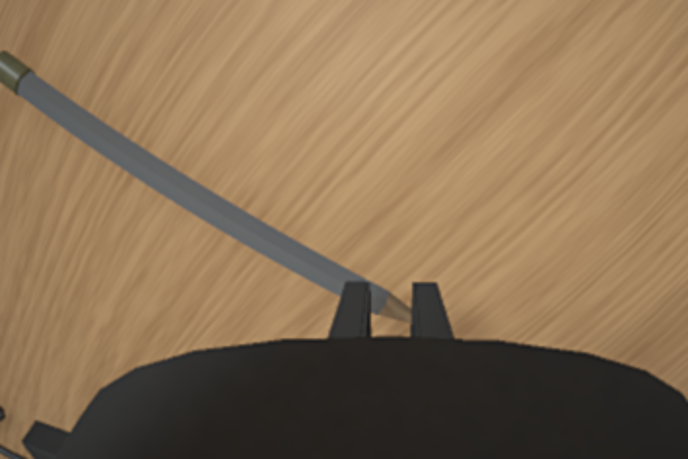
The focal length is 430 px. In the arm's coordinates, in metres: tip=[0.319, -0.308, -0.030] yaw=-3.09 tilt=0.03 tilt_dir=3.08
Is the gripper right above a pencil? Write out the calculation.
Pencil: pixel (185, 187)
Going straight down, the gripper lands at: (389, 276)
Error right in the picture ≈ -0.046 m
Error up in the picture ≈ 0.026 m
Picture right, in the arm's axes = (cos(yaw), sin(yaw)) = (cos(-3.09), sin(-3.09)) = (-0.999, -0.052)
Picture up, in the arm's axes = (-sin(yaw), cos(yaw)) = (0.052, -0.999)
Move = error right × picture right + error up × picture up = -0.046 × (-0.999, -0.052) + 0.026 × (0.052, -0.999) = (0.047, -0.024) m
New position = tip + move = (0.319, -0.308) + (0.047, -0.024) = (0.366, -0.332) m
Distance to move = √(0.047² + (-0.024)²) = 0.053 m
Lined up (within 0.02 m)? 0.053 ≥ 0.02, so no
